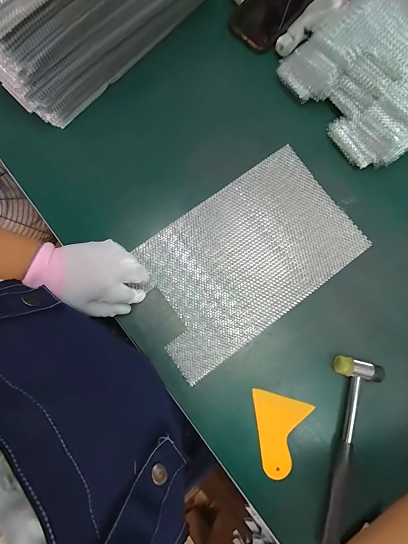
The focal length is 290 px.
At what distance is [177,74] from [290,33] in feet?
0.668

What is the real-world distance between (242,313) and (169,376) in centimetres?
13.1

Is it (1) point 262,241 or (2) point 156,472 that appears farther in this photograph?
(1) point 262,241

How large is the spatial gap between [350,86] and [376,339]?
375mm

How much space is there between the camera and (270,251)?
42.4cm

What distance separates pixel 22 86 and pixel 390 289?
0.578 m

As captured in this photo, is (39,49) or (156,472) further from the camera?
(39,49)

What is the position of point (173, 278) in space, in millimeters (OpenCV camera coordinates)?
(-44, 10, 415)

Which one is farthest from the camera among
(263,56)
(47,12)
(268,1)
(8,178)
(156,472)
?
(8,178)

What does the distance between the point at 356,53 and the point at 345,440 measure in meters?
0.525

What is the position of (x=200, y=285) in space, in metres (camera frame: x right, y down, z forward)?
(-0.004, 0.019, 0.415)

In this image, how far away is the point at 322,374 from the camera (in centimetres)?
39.9

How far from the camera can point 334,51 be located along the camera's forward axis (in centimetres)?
40.2

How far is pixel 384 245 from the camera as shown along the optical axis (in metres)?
0.429

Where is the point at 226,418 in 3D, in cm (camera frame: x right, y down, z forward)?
(2.9, 19.4, 38.1)

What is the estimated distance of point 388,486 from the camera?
1.184 ft

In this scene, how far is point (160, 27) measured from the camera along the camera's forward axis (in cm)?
46.3

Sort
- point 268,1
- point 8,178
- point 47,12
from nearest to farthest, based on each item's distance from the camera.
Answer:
1. point 47,12
2. point 268,1
3. point 8,178

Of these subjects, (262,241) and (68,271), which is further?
(262,241)

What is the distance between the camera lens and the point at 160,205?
62.3 centimetres

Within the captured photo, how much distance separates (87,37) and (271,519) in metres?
0.664

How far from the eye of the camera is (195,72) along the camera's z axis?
47.9 centimetres

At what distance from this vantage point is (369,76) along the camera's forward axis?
1.343 feet
